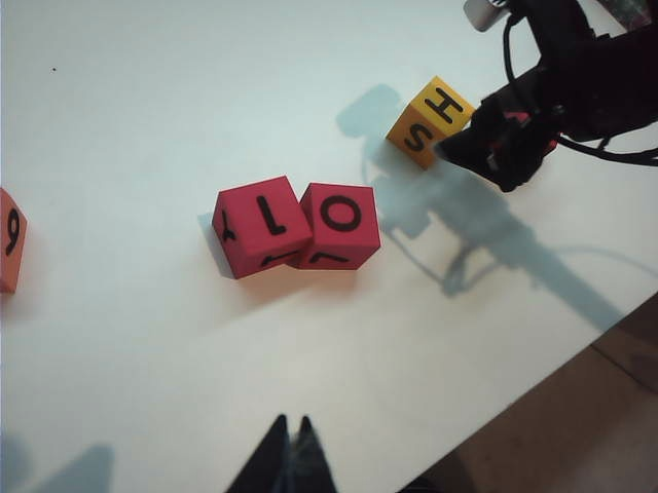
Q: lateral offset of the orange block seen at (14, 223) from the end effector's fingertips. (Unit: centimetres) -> left by 19.2
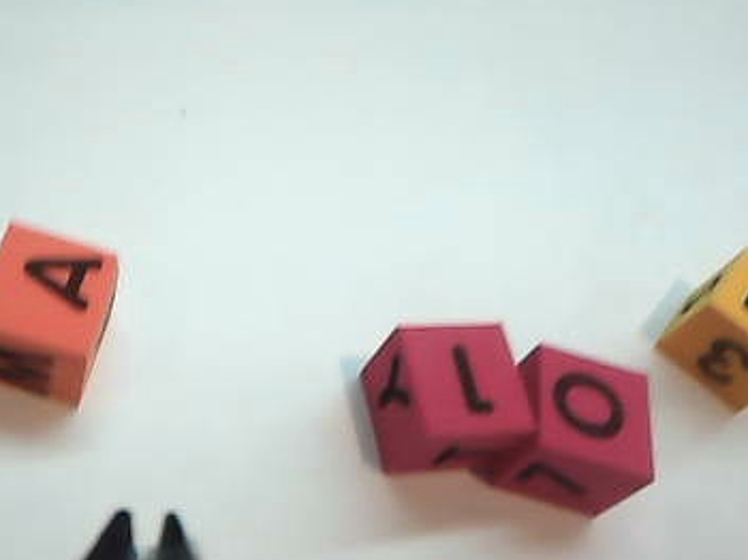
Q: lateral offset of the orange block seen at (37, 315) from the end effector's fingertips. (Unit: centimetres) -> left by 7.3
